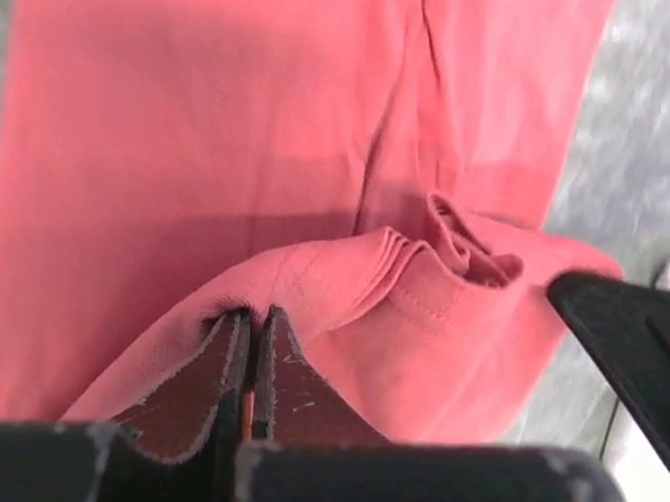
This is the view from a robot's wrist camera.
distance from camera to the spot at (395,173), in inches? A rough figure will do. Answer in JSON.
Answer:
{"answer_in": 9}
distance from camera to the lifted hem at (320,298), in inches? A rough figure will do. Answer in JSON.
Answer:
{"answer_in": 7}
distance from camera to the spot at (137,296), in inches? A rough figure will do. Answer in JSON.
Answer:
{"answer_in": 8}
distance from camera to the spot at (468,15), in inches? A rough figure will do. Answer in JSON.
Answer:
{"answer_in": 9}
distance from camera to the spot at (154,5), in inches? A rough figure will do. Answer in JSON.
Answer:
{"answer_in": 7}
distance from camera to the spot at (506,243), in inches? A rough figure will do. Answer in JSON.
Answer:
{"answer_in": 10}
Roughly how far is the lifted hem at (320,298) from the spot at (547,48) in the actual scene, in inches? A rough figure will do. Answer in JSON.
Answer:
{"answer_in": 7}
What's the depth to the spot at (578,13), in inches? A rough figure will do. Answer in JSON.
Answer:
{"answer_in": 11}
